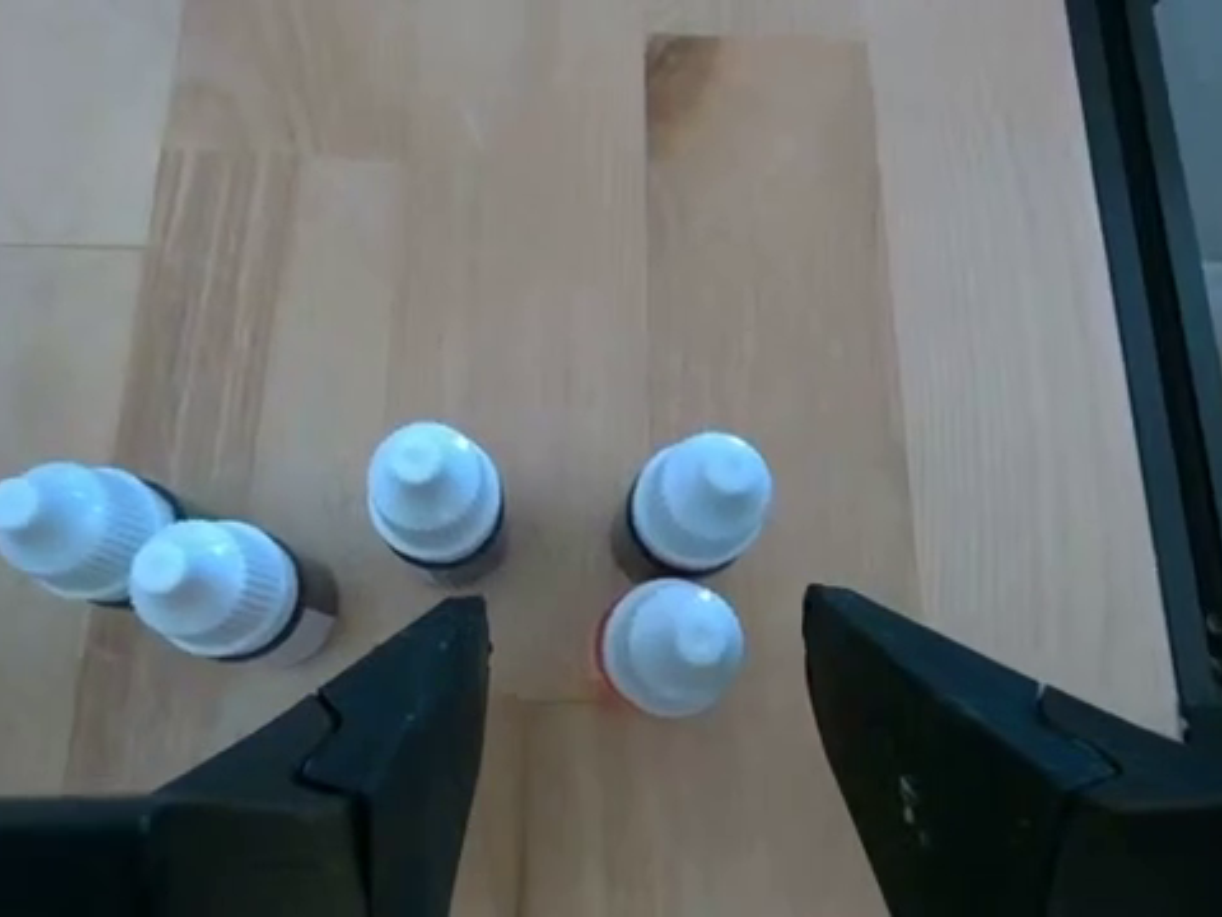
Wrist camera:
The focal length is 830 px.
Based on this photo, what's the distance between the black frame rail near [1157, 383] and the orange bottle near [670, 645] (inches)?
4.8 inches

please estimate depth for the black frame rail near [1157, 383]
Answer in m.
0.155 meters

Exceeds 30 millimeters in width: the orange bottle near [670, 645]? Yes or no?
no

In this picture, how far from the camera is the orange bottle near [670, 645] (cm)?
9.7 centimeters

